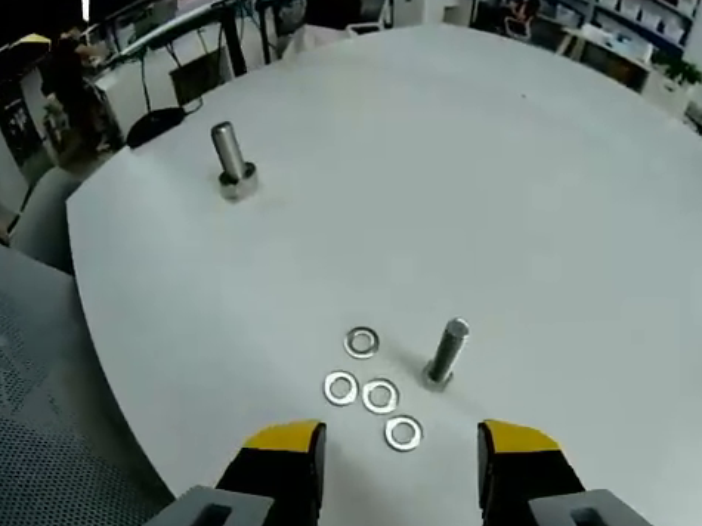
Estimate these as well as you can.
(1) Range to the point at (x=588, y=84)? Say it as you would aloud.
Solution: Four hundred seventy-seven millimetres.
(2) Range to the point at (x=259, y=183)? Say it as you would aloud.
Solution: Two hundred seventy-three millimetres.
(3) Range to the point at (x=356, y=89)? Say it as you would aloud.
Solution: Three hundred ninety-six millimetres.
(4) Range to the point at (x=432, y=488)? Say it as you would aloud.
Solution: One hundred eighteen millimetres.
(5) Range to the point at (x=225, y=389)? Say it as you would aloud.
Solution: One hundred sixty millimetres.
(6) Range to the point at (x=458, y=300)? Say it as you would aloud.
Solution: One hundred eighty-one millimetres.
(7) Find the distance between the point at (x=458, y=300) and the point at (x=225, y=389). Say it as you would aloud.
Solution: One hundred forty-nine millimetres.
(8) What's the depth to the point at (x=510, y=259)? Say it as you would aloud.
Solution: One hundred ninety-five millimetres.
